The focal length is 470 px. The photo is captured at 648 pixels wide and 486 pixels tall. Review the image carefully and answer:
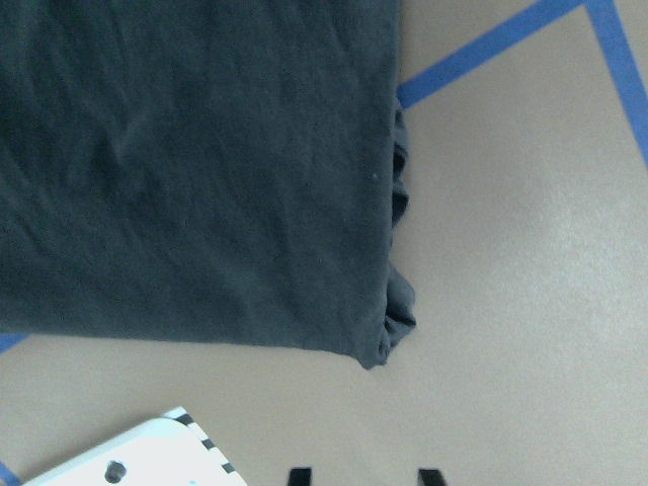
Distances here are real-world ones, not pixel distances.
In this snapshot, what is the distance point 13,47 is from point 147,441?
21.3 cm

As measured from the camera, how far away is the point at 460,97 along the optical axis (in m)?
0.200

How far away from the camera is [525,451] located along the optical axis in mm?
257

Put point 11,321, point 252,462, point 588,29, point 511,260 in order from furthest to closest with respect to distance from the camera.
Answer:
point 252,462 → point 11,321 → point 511,260 → point 588,29

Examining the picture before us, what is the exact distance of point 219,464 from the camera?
0.887 ft

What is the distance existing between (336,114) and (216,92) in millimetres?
54

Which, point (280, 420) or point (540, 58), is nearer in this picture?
point (540, 58)

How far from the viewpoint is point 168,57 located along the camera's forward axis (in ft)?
0.659

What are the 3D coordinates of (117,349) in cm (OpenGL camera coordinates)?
(-11.2, -5.8, -25.3)

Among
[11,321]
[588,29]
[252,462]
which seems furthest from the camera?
[252,462]

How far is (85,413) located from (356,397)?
0.156 metres

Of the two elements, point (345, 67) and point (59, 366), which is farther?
point (59, 366)

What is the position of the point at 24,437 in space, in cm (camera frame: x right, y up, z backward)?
(-17.8, -11.6, -27.6)

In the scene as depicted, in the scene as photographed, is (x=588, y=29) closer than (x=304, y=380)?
Yes

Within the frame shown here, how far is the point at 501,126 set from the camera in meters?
0.203

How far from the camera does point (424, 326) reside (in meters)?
0.236

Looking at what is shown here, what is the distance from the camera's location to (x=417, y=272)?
0.744ft

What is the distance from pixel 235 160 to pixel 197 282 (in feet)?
0.210

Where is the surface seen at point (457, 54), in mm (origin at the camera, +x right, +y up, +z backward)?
(55, 78, -195)

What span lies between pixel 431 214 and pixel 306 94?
78mm

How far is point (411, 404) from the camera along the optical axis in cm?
25.2

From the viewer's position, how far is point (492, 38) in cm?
19.2

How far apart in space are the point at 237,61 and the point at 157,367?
164 millimetres
